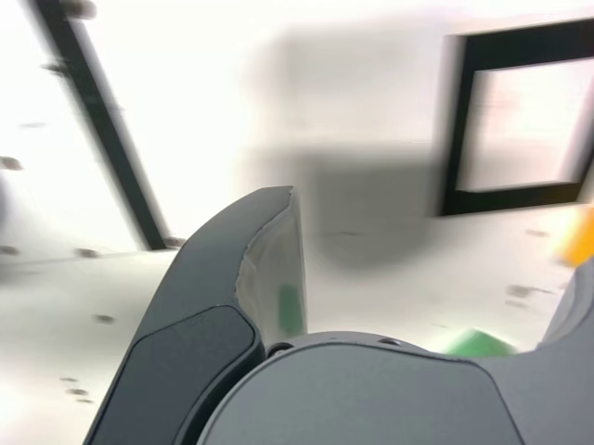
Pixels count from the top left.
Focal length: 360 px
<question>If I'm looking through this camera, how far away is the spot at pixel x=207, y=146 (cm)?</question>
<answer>19.9 cm from the camera.</answer>
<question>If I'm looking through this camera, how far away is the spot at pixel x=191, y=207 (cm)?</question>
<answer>22.2 cm from the camera.</answer>
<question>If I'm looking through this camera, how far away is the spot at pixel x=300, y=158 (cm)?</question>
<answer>20.5 cm from the camera.</answer>
